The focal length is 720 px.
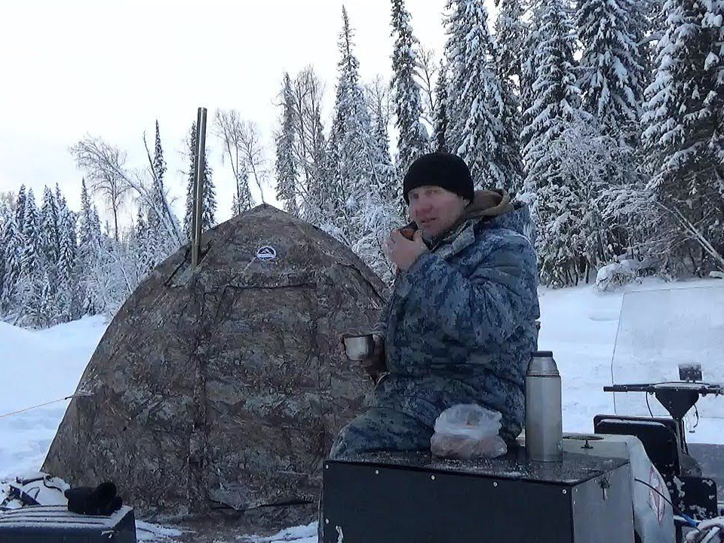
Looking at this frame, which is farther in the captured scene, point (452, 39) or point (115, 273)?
point (115, 273)

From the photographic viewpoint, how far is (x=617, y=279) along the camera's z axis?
19489mm

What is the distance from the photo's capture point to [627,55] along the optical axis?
76.0 ft

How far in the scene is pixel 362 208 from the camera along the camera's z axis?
2630 centimetres

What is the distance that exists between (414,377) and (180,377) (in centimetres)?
303

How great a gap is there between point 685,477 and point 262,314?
10.5 ft

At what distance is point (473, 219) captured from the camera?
2.84 meters

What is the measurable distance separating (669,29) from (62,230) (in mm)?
48078

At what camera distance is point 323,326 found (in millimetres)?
5520

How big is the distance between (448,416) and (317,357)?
307 centimetres

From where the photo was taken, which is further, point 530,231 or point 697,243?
point 697,243

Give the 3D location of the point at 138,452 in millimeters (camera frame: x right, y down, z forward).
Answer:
(-1650, 1338, 5270)

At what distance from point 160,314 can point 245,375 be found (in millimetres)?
854

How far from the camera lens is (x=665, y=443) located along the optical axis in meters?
3.55

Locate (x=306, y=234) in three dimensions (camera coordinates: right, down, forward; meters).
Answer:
(-0.46, -0.30, 5.89)

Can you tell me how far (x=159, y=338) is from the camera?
545 centimetres

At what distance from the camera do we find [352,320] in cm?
557

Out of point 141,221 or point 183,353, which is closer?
point 183,353

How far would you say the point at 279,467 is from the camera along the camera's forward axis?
207 inches

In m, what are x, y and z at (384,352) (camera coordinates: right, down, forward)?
(0.09, 0.33, 2.95)

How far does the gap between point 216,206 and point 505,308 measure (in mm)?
41706

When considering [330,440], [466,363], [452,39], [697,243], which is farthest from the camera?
[452,39]

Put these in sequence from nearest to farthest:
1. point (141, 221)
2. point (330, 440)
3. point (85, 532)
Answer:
1. point (85, 532)
2. point (330, 440)
3. point (141, 221)
